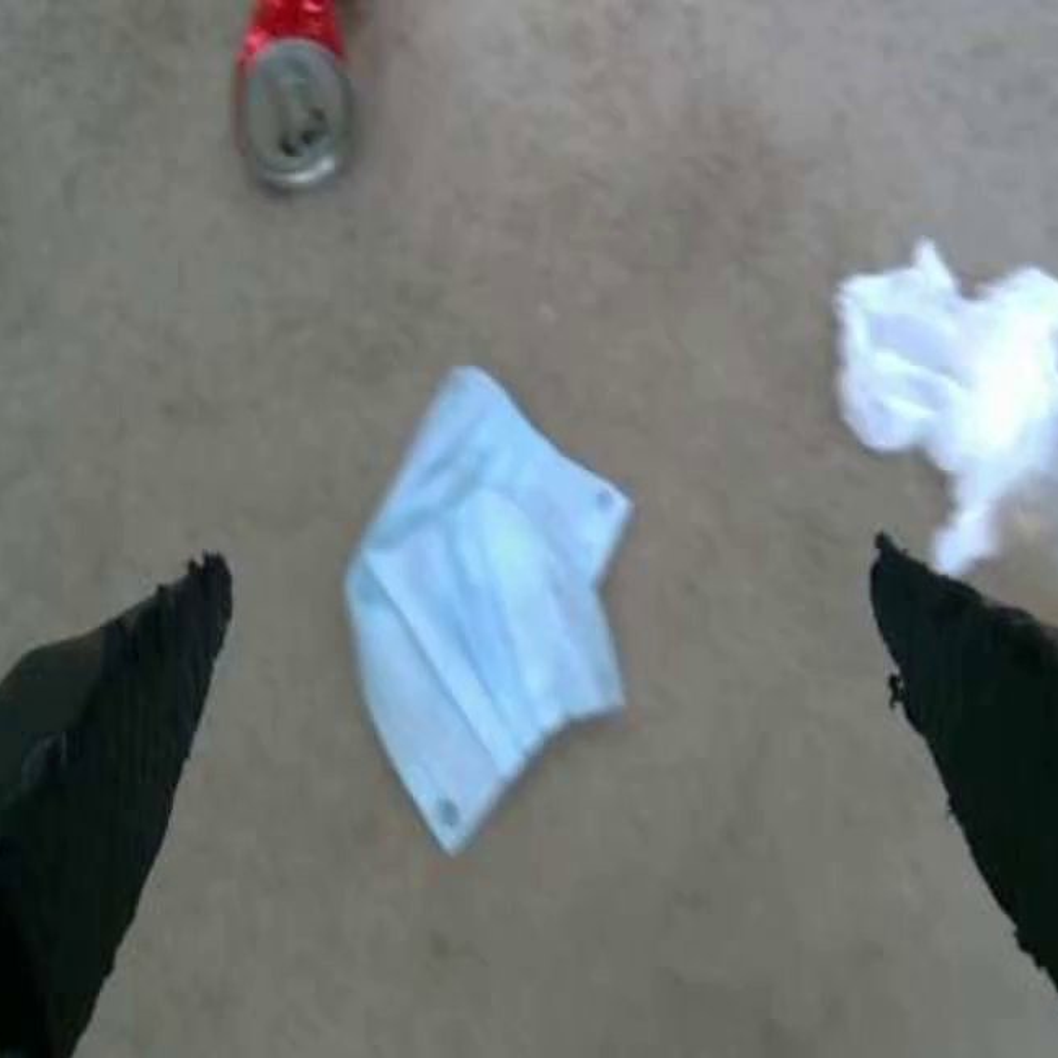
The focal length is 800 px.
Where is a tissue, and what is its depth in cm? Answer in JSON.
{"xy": [962, 379], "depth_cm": 31.4}
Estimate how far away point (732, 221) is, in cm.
35.2
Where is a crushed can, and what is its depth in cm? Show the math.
Pixel: (293, 95)
Endpoints: (234, 98), (353, 93)
Span in pixels = sqrt((353 - 234)**2 + (98 - 93)**2) = 119 px
Real span ~ 5.0 cm
Distance = focal length * real span / span in pixels = 800 * 5.0 / 119 = 33.6 cm
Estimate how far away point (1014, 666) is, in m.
0.09
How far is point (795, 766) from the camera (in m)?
0.29
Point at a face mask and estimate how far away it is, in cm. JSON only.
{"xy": [488, 600], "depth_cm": 29.2}
